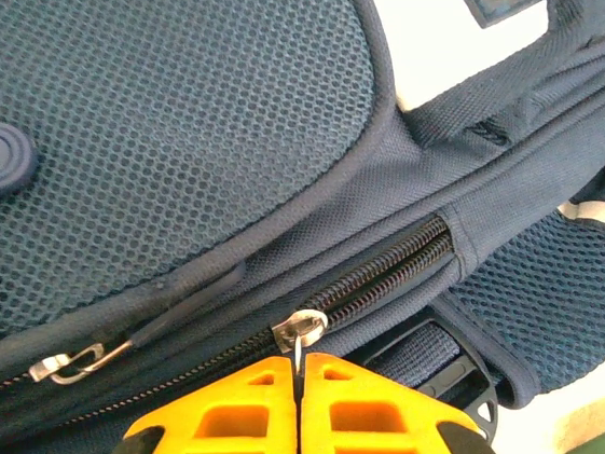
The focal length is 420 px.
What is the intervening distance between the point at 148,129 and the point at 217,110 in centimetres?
1.4

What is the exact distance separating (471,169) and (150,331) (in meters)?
0.09

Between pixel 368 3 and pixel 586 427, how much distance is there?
211 millimetres

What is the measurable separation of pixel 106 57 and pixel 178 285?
4.9cm

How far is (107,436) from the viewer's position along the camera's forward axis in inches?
3.68

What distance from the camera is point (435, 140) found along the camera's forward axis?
0.369 ft

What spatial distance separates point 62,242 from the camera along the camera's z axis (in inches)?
2.92

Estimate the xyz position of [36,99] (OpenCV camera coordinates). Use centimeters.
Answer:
(-5.1, -2.4, 7.8)

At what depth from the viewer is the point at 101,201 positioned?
0.252 feet

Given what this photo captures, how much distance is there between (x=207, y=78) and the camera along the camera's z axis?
8.7cm

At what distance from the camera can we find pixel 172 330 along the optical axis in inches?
3.50

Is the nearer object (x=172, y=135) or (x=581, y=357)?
(x=172, y=135)

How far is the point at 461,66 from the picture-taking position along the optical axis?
11.1 cm

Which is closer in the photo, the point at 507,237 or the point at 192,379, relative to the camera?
the point at 192,379

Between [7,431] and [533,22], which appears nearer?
[7,431]

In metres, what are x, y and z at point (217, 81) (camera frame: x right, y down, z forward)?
(-0.018, -0.031, 0.087)

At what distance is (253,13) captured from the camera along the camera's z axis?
0.300ft

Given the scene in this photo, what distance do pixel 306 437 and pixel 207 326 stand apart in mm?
38

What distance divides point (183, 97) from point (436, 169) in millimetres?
67

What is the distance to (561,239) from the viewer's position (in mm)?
145

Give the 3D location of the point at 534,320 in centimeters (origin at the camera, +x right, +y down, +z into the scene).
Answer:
(7.0, 2.8, 12.7)
